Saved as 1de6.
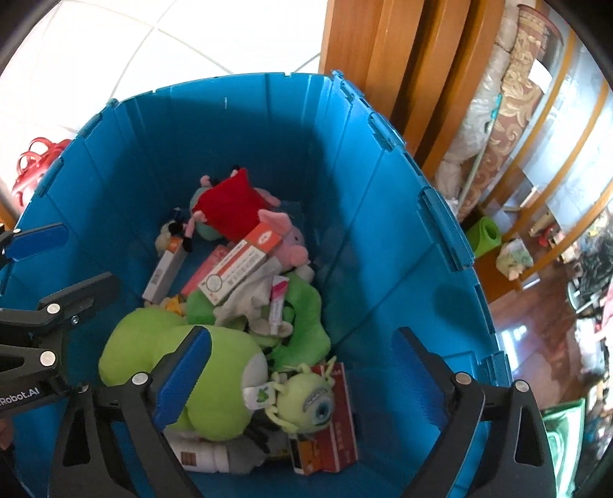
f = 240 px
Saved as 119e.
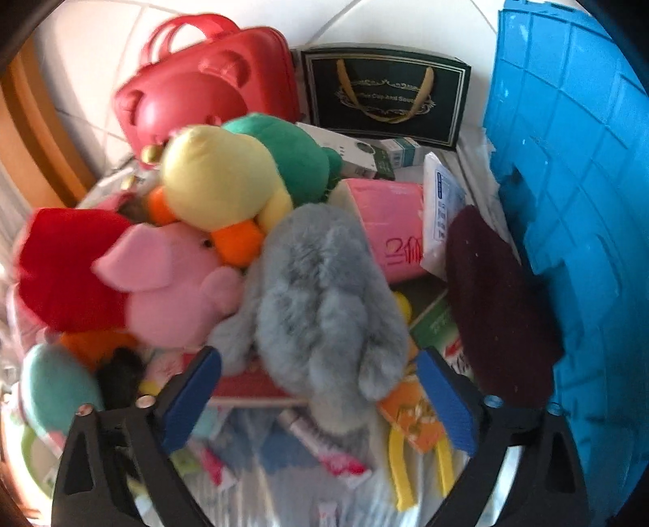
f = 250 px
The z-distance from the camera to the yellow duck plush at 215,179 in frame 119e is 127 mm.
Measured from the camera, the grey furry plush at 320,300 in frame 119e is 126 mm away.
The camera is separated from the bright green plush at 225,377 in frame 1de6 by 188 mm.
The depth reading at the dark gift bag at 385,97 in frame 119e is 324 mm.
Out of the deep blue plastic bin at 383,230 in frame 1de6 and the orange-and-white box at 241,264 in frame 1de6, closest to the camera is the deep blue plastic bin.
